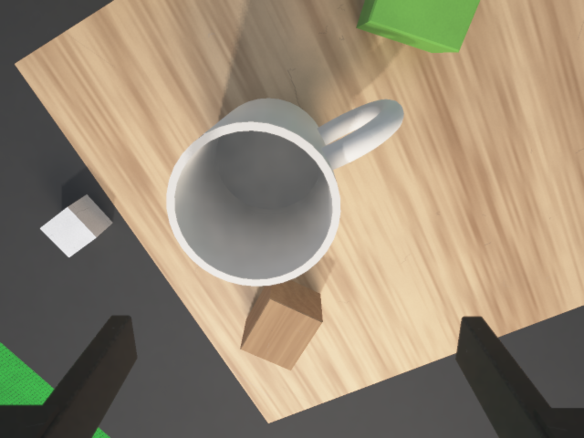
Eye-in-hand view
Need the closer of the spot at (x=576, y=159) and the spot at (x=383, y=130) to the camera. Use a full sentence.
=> For the spot at (x=576, y=159) versus the spot at (x=383, y=130), closer to the camera is the spot at (x=383, y=130).
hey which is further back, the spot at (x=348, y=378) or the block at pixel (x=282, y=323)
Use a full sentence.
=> Between the spot at (x=348, y=378) and the block at pixel (x=282, y=323), the one lying at greater depth is the spot at (x=348, y=378).
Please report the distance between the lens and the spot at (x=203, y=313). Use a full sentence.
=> Relative to the camera, the spot at (x=203, y=313) sits at a depth of 27.6cm.
